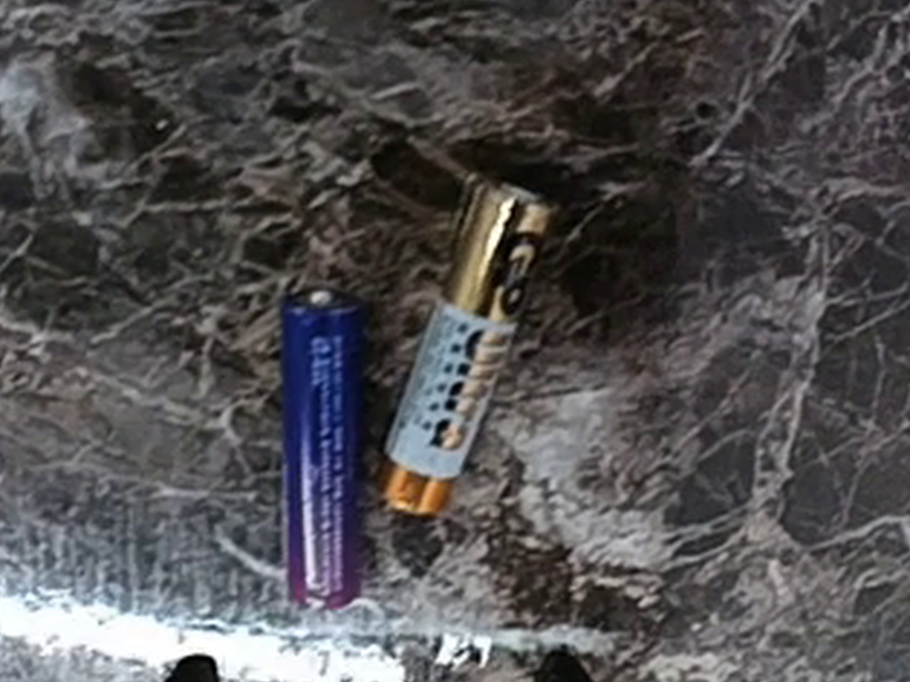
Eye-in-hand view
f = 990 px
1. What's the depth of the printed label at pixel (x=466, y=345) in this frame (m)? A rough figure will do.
It's roughly 0.12 m from the lens.
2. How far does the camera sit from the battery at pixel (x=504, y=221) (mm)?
Roughly 116 mm from the viewpoint.
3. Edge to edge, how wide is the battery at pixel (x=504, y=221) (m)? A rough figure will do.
About 0.01 m, judging by the image.
